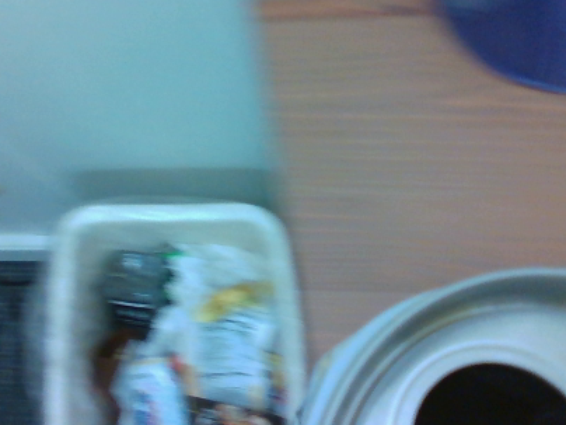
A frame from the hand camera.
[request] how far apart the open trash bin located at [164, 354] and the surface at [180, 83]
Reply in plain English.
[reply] distance from the open trash bin located at [164, 354] to the surface at [180, 83] is roughly 33.1 cm
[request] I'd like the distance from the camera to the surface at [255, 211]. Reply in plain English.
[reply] In this image, the depth of the surface at [255, 211] is roughly 92.8 cm.
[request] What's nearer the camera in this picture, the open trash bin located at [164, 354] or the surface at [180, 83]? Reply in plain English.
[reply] Out of the open trash bin located at [164, 354] and the surface at [180, 83], closest to the camera is the surface at [180, 83].
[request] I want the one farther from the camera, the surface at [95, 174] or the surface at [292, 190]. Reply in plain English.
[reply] Of the surface at [95, 174] and the surface at [292, 190], the one with the larger depth is the surface at [95, 174].
